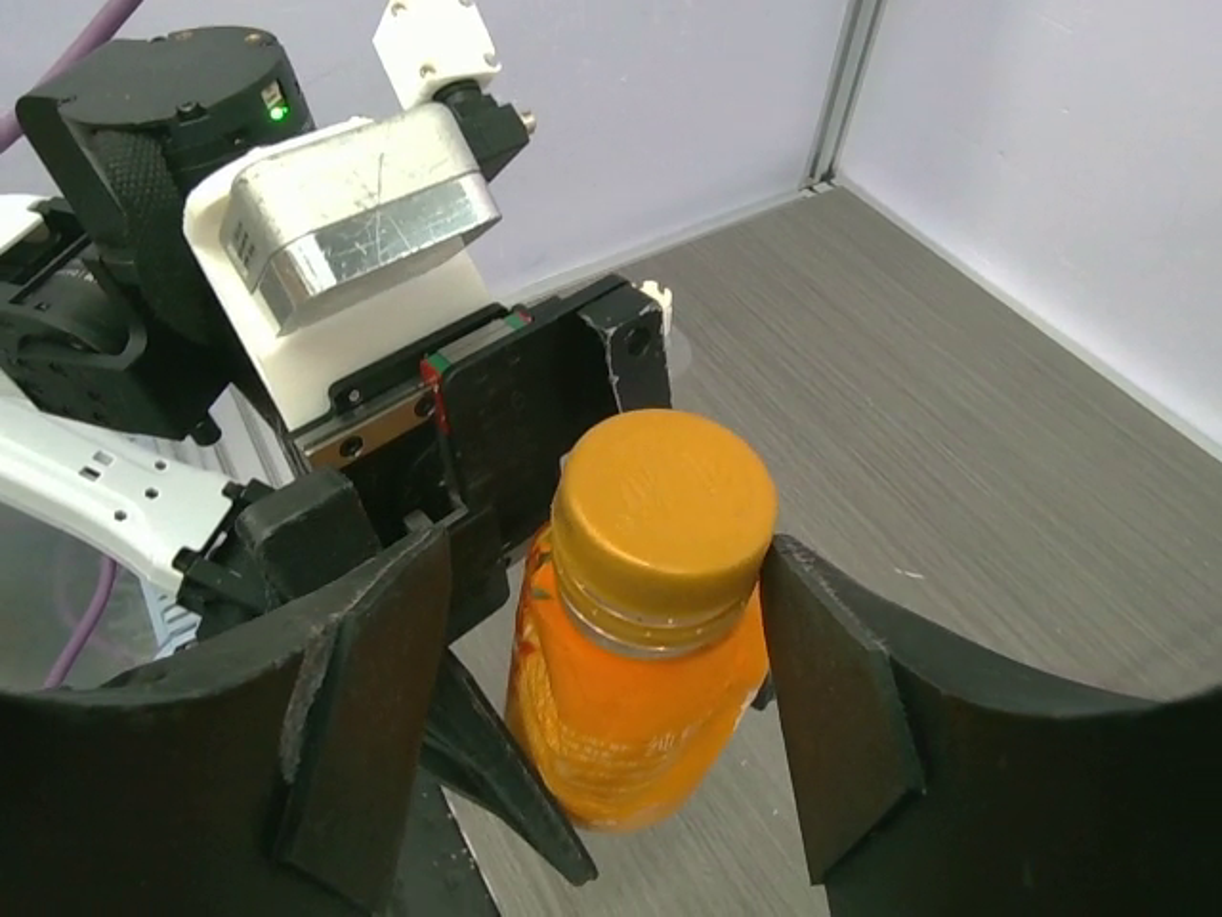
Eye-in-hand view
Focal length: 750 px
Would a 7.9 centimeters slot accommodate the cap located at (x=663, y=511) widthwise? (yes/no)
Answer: yes
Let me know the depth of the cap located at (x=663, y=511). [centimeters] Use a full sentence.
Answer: The cap located at (x=663, y=511) lies at roughly 12.4 centimeters from the camera.
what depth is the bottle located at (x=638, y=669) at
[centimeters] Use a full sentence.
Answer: In this image, the depth of the bottle located at (x=638, y=669) is roughly 13.7 centimeters.
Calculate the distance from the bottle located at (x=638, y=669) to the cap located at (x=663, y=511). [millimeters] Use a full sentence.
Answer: The distance of the bottle located at (x=638, y=669) from the cap located at (x=663, y=511) is about 33 millimeters.
